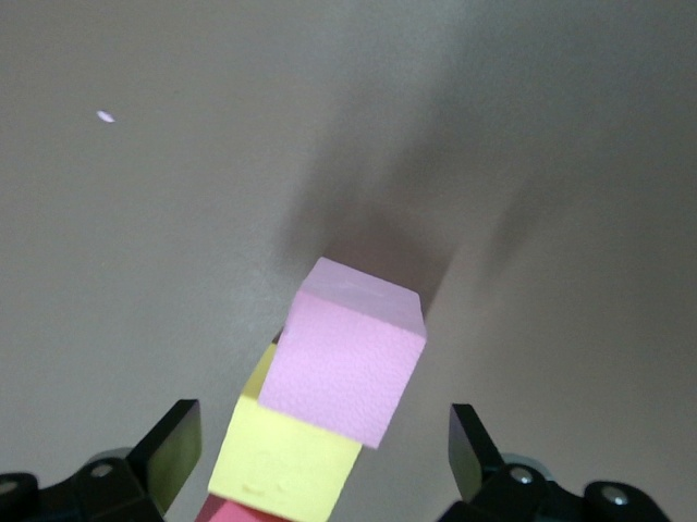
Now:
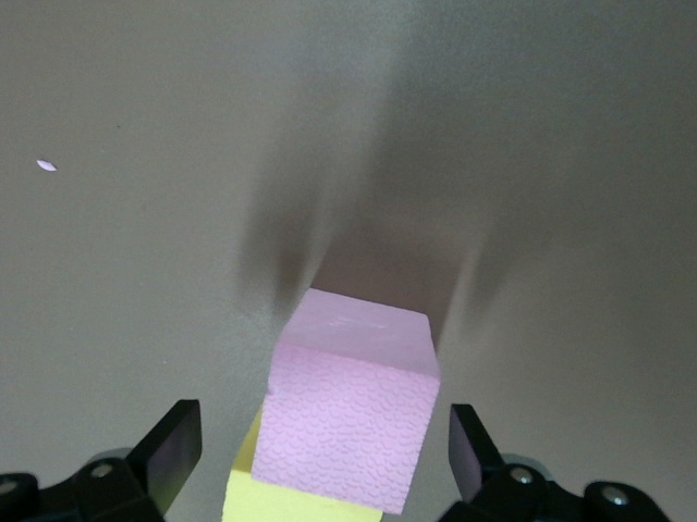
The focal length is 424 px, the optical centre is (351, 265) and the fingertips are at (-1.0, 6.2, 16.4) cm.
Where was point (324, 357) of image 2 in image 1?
[335, 308]
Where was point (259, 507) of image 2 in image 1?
[259, 432]
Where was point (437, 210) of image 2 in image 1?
[440, 205]
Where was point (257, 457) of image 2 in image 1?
[265, 386]
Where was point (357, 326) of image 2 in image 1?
[362, 291]
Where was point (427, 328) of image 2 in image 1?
[418, 303]
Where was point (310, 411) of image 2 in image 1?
[316, 352]
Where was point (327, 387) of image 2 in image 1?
[333, 334]
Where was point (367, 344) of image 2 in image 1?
[369, 305]
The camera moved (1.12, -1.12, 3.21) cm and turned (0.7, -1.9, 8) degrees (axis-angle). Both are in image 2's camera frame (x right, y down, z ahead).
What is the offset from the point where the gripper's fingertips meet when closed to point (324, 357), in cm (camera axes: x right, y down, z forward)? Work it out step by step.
Same point in image 1: (335, 308)
Lens distortion: small
Corrected for the turn = (335, 308) rotated by (-0.7, 1.9, -8) degrees = (356, 314)
Shift in y = 314 - 357 = -43 px
Pixels from centre = 314 - 265 = 49 px
Depth = (focal length × move down - pixels from centre × move ahead) / shift = (424 × (-1.12) - 49 × 3.21) / (-43) = (-474.88 - 157.29) / (-43) = -632.17 / (-43) = 14.7 cm
Right of the camera = (x - centre x) × depth / focal length = (324 - 351) × 14.7 / 424 = -0.9 cm
Down from the camera = (y - centre y) × depth / focal length = (357 - 265) × 14.7 / 424 = 3.2 cm
Offset = (right, down, depth) - fingertips = (-0.9, 3.2, 14.7) - (-1.0, 6.2, 16.4) = (0.1, -3.0, -1.7) cm
Between the fingers? no
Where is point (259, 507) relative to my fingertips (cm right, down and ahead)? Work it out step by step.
Same point in image 1: (259, 432)
Lens distortion: small
Corrected for the turn = (259, 432) rotated by (-0.7, 1.9, -8) degrees = (298, 447)
Shift in y = 447 - 507 = -60 px
Pixels from centre = 447 - 265 = 182 px
Depth = (focal length × move down - pixels from centre × move ahead) / shift = (424 × (-1.12) - 182 × 3.21) / (-60) = (-474.88 - 584.22) / (-60) = -1059.1 / (-60) = 17.7 cm
Right of the camera = (x - centre x) × depth / focal length = (259 - 351) × 17.7 / 424 = -3.8 cm
Down from the camera = (y - centre y) × depth / focal length = (507 - 265) × 17.7 / 424 = 10.1 cm
Offset = (right, down, depth) - fingertips = (-3.8, 10.1, 17.7) - (-1.0, 6.2, 16.4) = (-2.8, 3.9, 1.3) cm
Between the fingers? no
